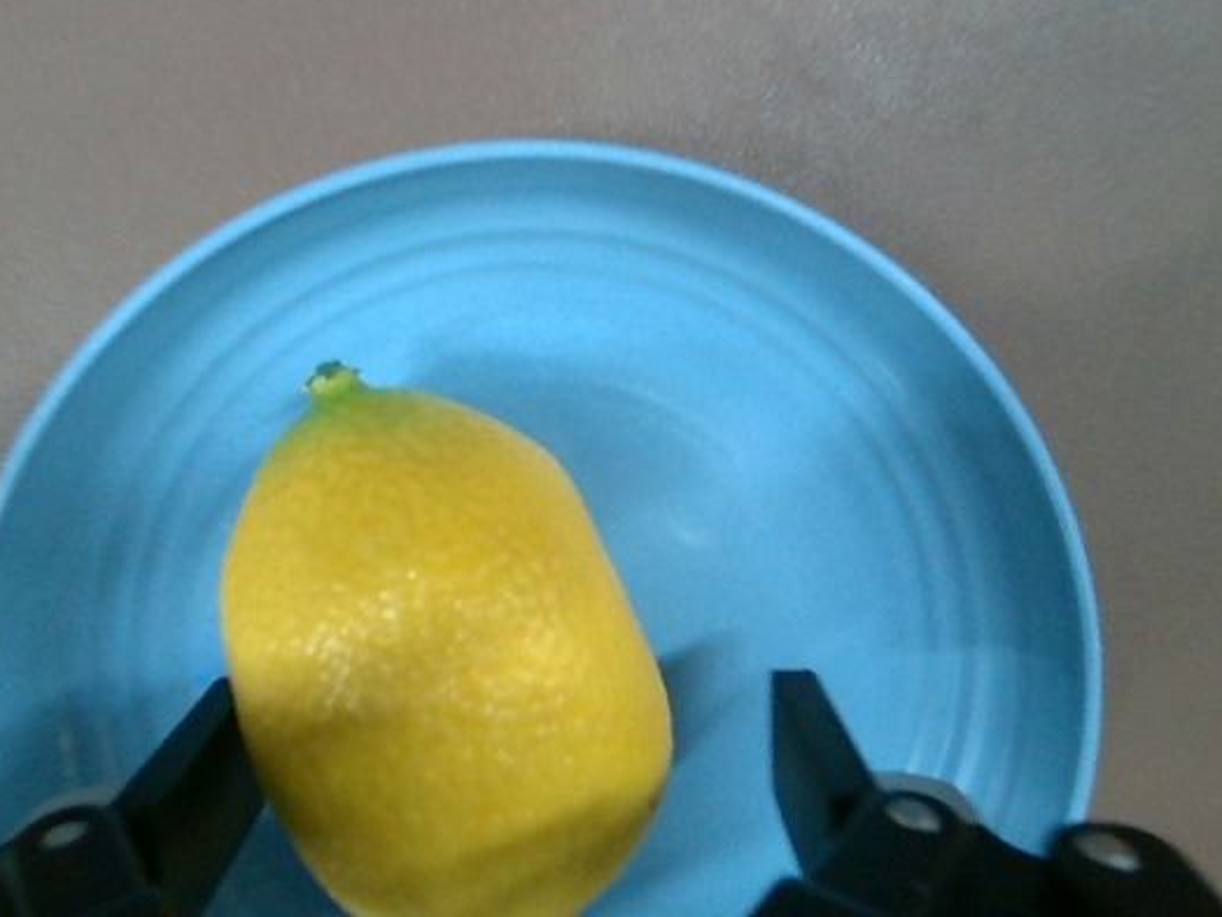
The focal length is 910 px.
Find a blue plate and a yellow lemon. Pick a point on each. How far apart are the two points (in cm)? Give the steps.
Blue plate: at (852, 428), depth ≈ 15.5 cm
Yellow lemon: at (441, 649), depth ≈ 11.4 cm
Offset in the image plane ≈ 6.9 cm
Depth offset = 15.5 - 11.4 = 4.1 cm
Distance = sqrt(offset in the image plane^2 + depth offset^2) = sqrt(6.9^2 + 4.1^2) = 8.0 cm
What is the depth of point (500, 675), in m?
0.114
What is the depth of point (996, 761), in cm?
15.9
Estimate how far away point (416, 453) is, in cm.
12.5
